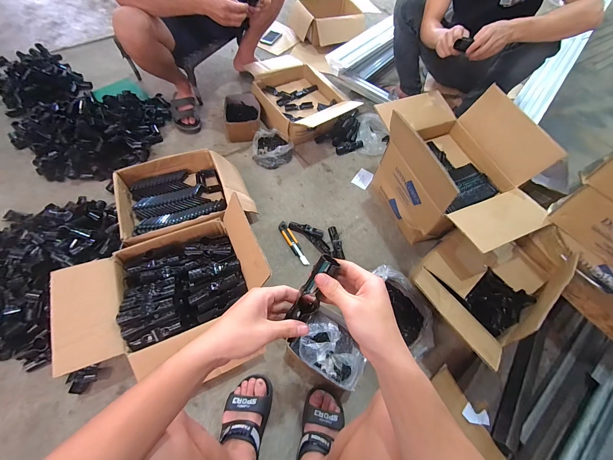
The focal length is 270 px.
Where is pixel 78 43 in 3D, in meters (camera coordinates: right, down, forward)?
(-1.264, -1.033, 1.499)

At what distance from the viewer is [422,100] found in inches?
36.87

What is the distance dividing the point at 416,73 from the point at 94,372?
64.19 inches

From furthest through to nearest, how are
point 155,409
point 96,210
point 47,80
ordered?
point 47,80, point 96,210, point 155,409

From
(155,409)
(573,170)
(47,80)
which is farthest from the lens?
(47,80)

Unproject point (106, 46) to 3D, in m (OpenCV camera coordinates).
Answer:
(-1.118, -1.026, 1.513)

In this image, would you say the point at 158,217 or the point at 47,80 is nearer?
the point at 158,217

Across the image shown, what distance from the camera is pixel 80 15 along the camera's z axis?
161.8 cm

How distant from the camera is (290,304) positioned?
1.313ft

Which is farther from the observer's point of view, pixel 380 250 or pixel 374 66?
pixel 374 66

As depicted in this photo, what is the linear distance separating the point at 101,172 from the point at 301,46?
126.4 cm

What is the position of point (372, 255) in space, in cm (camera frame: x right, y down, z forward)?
(23.5, 9.2, 96.9)

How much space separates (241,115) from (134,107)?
0.483 metres

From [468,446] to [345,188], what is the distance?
0.902 meters

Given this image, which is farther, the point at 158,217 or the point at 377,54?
the point at 377,54

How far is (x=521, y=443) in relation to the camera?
2.262 feet

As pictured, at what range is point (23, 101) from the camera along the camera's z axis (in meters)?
1.143

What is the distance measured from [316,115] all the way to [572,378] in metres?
1.191

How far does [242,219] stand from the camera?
707mm

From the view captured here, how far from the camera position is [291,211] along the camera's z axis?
1022 mm

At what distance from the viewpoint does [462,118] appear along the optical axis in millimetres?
922

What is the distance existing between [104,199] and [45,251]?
278 mm

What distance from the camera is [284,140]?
3.888 ft
